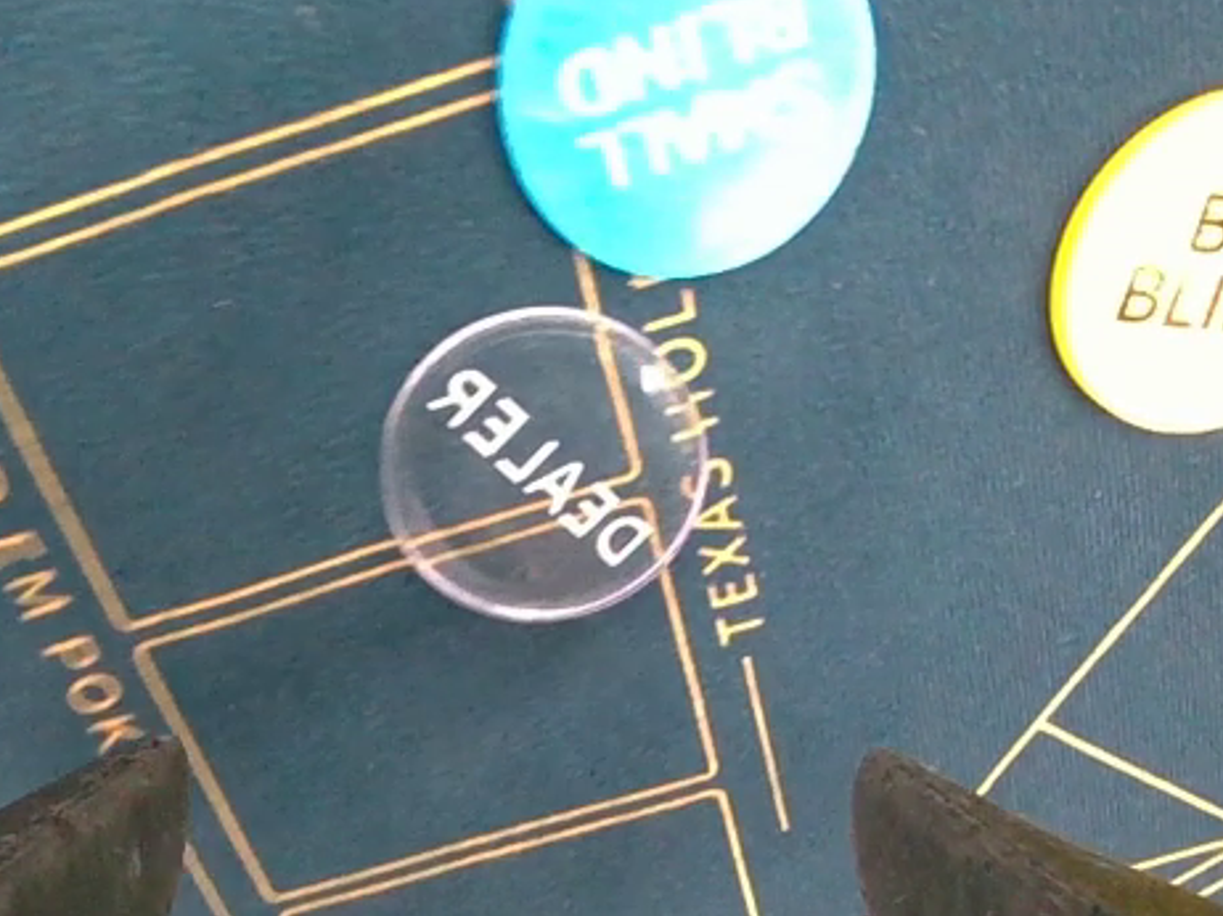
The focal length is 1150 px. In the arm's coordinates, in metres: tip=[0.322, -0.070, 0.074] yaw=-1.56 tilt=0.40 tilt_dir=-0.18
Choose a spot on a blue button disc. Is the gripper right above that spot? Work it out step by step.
Blue button disc: at (681, 88)
Spot straight below the gripper: (494, 601)
Gap right in the picture ≈ 0.026 m
Gap up in the picture ≈ 0.079 m
Picture right, in the arm's axes = (cos(yaw), sin(yaw)) = (cos(-1.56), sin(-1.56)) = (0.011, -1.000)
Picture up, in the arm's axes = (-sin(yaw), cos(yaw)) = (1.000, 0.011)
Move = gap right × picture right + gap up × picture up = 0.026 × (0.011, -1.000) + 0.079 × (1.000, 0.011) = (0.079, -0.025) m
New position = tip + move = (0.322, -0.070) + (0.079, -0.025) = (0.401, -0.095) m
Distance to move = √(0.079² + (-0.025)²) = 0.083 m
Lined up (within 0.02 m)? 0.083 ≥ 0.02, so no
